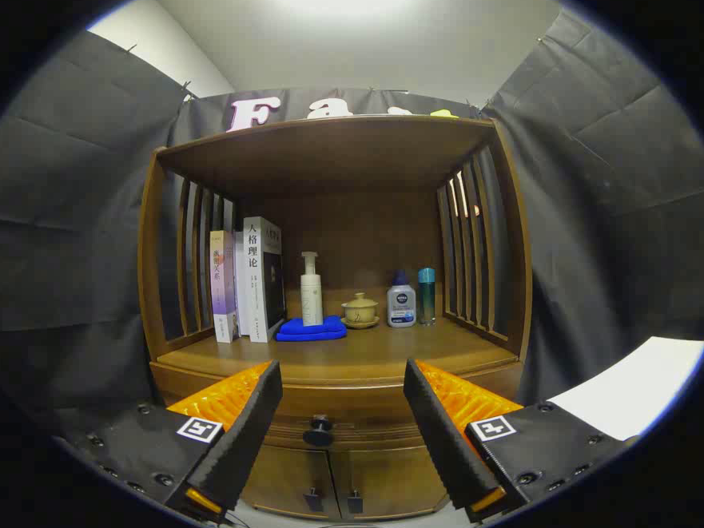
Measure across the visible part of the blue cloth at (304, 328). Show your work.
Actual span ~ 12.8 cm
Opposite edges: (278, 331), (345, 326)
Apparent span = sqrt((345 - 278)**2 + (331 - 326)**2) = 67 px
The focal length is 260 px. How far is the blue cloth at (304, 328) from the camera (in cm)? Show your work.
Depth = focal length * actual span / apparent span = 260 * 12.8 / 67 = 49.7 cm
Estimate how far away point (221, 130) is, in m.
1.144
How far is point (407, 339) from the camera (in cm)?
44.7
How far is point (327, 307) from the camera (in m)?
0.644
